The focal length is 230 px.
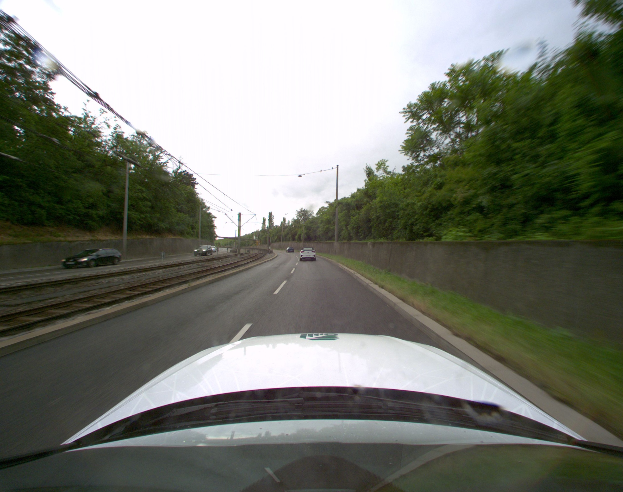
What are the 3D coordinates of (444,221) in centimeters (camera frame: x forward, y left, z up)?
(886, -490, 86)

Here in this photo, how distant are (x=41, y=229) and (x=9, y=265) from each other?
18.7ft

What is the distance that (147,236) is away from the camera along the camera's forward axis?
33818 millimetres

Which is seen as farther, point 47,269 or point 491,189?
point 47,269

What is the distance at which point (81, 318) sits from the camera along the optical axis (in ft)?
15.6

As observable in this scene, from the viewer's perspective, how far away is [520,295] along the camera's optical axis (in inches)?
155

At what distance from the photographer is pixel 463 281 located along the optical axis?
17.9 feet

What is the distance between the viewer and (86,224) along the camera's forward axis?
2459 centimetres

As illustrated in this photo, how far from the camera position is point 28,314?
19.8 feet

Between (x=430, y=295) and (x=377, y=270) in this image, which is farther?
(x=377, y=270)

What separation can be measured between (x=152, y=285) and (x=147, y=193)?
99.1 ft

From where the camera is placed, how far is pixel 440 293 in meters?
5.44

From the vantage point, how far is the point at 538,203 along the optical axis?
5362 millimetres

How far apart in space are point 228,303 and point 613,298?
6.95 metres

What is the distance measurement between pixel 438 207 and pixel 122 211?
34583 millimetres

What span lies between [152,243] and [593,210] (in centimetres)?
4112

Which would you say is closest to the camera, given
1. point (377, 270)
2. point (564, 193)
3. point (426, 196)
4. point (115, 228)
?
point (564, 193)

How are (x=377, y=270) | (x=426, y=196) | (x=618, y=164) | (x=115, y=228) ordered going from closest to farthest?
(x=618, y=164) < (x=426, y=196) < (x=377, y=270) < (x=115, y=228)

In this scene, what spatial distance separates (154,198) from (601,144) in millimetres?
43801

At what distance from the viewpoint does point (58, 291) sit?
824 centimetres

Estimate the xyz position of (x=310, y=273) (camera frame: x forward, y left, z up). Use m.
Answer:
(13.16, 0.30, -1.58)

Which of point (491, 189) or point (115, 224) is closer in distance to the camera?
point (491, 189)

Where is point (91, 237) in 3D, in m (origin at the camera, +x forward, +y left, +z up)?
(23.99, 23.08, 0.74)
